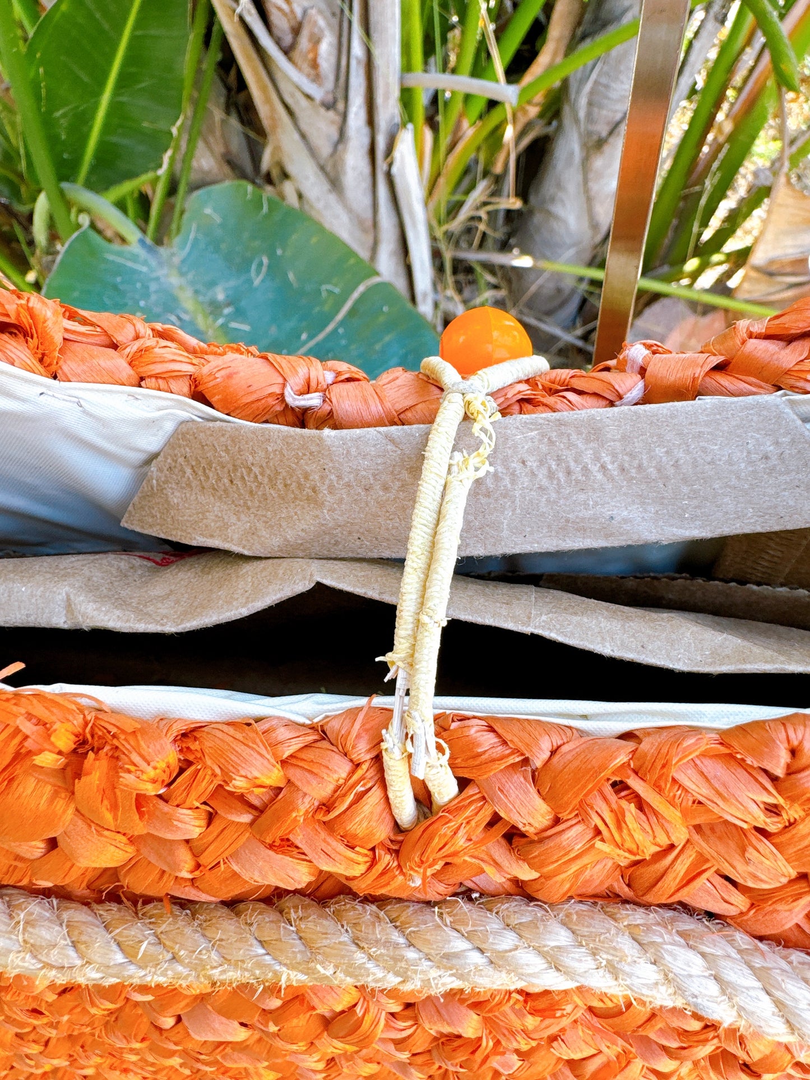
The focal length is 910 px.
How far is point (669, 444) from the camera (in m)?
0.199
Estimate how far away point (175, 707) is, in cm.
19.7
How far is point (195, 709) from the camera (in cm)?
19.6
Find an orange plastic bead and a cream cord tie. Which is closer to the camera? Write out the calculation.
Orange plastic bead: pixel (483, 340), depth ≈ 25.8 cm
Cream cord tie: pixel (436, 576), depth ≈ 17.8 cm
Compare the depths: 17.8 < 25.8
Closer to the camera: cream cord tie
